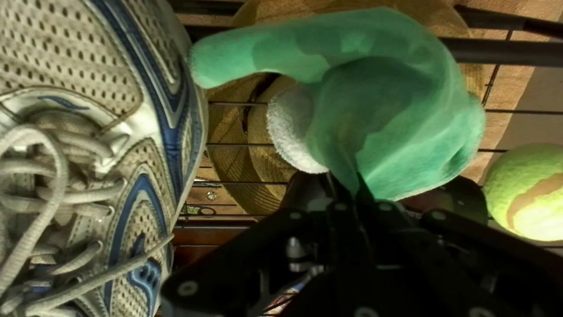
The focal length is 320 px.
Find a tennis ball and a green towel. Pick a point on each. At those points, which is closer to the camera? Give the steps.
Tennis ball: pixel (522, 189), depth: about 19.3 cm
Green towel: pixel (396, 128), depth: about 15.7 cm
Comparison: 15.7 < 19.3
Answer: green towel
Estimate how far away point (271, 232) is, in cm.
11.0
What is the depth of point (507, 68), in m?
0.52
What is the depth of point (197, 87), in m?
0.18
